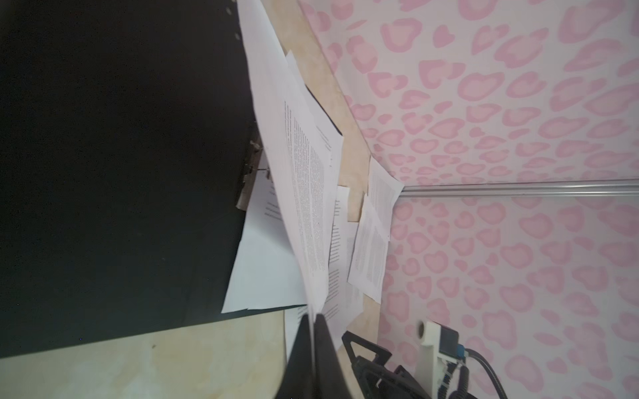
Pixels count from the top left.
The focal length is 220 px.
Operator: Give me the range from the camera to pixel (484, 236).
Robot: 699 mm.
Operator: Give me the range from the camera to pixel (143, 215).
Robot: 164 mm.
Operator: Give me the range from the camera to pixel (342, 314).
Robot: 464 mm.
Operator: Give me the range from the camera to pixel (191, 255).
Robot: 194 mm.
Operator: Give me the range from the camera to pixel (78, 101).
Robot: 135 mm.
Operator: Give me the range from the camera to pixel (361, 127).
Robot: 603 mm.
